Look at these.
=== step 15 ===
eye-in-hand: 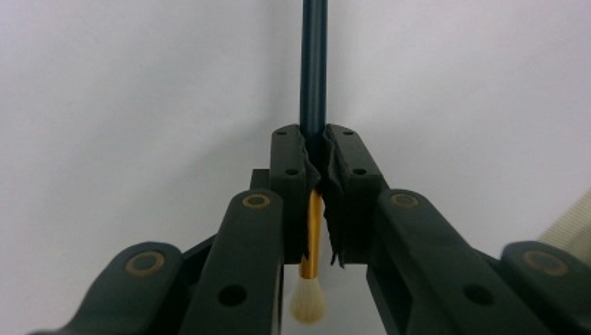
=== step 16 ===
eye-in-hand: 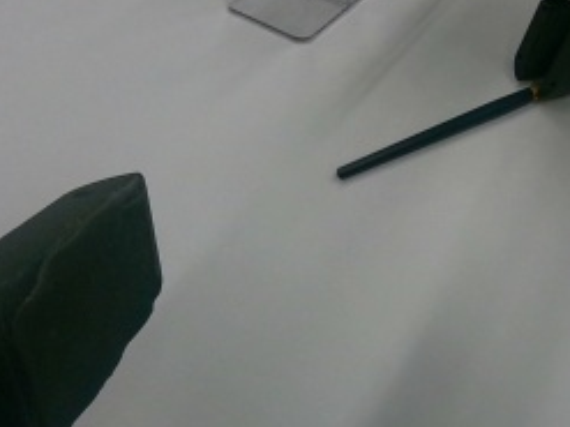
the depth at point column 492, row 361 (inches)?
6.7 in
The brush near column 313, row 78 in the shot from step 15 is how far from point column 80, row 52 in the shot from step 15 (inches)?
3.2 in
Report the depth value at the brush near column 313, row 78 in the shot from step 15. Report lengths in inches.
3.5 in
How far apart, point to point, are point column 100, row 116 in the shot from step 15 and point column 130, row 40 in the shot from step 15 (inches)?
1.1 in
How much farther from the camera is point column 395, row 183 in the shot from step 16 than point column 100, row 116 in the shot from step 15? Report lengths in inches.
4.2 in
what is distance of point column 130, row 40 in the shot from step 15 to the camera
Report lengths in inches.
4.3 in
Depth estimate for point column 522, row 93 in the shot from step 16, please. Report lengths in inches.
9.3 in
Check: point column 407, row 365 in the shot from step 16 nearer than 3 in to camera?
no
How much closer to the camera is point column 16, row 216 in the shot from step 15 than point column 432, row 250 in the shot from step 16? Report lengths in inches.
3.2 in
